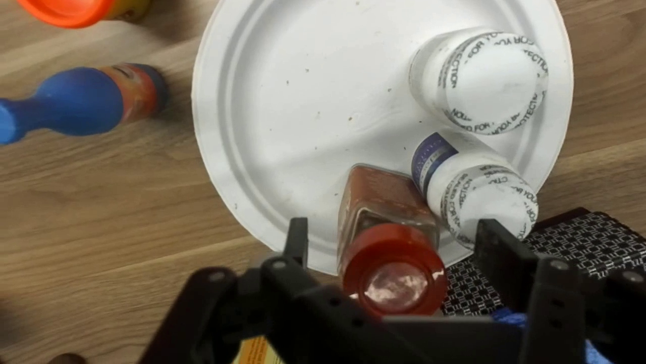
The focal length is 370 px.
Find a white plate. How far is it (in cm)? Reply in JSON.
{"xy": [306, 109], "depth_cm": 23.7}
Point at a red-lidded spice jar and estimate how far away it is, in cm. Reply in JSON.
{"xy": [391, 267], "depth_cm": 14.7}
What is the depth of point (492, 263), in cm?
14.8
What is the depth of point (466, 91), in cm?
14.7
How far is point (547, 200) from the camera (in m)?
0.250
